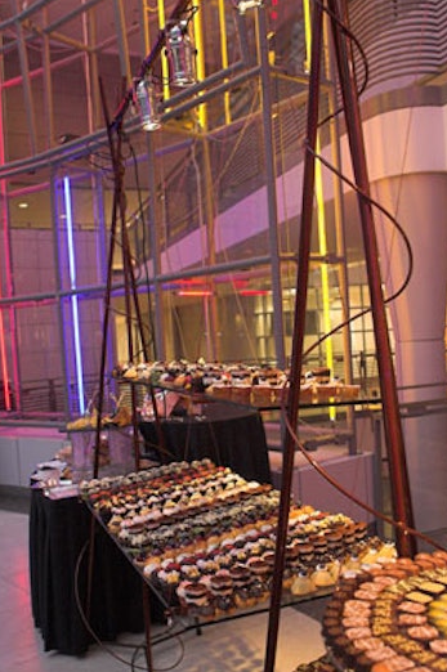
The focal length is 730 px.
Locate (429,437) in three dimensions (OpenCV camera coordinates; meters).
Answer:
(1.21, 0.60, 4.30)

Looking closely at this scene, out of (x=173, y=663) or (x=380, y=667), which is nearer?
(x=380, y=667)

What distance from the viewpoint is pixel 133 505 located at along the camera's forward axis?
9.34 ft

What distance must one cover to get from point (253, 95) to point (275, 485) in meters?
2.56

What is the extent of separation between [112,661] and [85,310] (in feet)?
14.2

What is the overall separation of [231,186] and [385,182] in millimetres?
1383

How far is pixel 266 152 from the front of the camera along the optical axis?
14.4ft

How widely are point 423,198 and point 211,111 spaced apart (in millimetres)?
1808

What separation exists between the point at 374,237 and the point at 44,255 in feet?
23.3

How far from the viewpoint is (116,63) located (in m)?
8.21

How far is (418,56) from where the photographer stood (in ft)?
19.2

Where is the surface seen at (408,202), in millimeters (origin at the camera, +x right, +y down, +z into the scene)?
(1495, -1073, 5944)

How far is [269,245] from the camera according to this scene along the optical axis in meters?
4.48

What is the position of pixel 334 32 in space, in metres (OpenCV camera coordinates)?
(0.25, -0.68, 1.66)

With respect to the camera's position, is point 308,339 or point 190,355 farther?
point 308,339

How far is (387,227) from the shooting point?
5984 mm

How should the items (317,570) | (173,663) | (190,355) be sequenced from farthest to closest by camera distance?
1. (190,355)
2. (173,663)
3. (317,570)

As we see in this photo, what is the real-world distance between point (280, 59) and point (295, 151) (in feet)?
2.17

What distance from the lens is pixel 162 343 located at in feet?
18.7

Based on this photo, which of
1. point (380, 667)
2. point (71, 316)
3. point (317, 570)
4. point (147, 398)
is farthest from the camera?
point (71, 316)

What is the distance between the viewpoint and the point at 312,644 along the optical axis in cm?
326

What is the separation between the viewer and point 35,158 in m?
7.16
